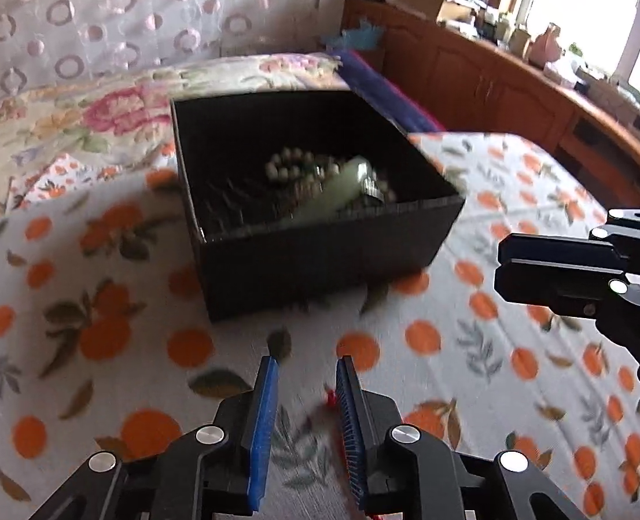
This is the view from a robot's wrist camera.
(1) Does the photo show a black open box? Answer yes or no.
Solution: Yes
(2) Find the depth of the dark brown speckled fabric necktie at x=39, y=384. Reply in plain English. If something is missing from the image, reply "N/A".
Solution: N/A
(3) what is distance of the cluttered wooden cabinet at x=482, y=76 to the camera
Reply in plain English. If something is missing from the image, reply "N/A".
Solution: From the viewpoint of this photo, the cluttered wooden cabinet at x=482, y=76 is 49.0 in away.
